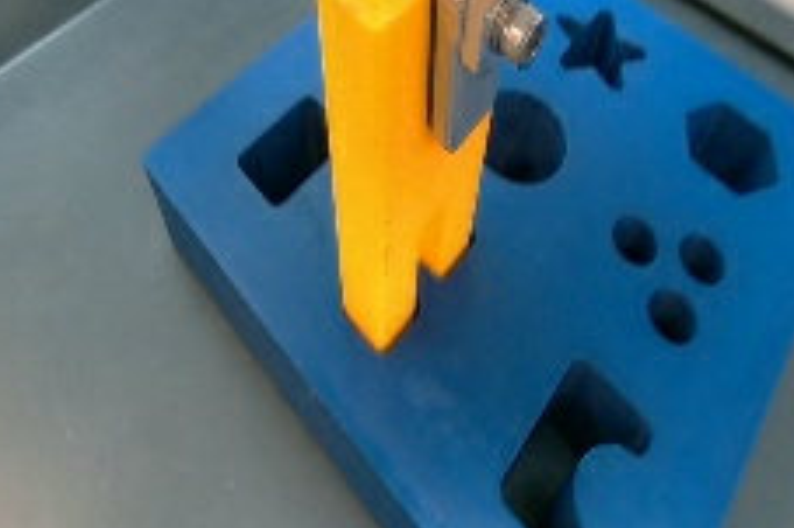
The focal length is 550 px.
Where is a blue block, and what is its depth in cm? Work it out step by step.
Pixel: (557, 442)
Endpoints: (328, 448), (789, 107)
Apparent span = sqrt((789 - 328)^2 + (448 - 107)^2) = 573 px
True span ≈ 23.9 cm
Depth = focal length * true span / apparent span = 550 * 23.9 / 573 = 22.9 cm
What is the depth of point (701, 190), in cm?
23.1
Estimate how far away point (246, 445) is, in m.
0.223
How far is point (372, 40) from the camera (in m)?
0.113
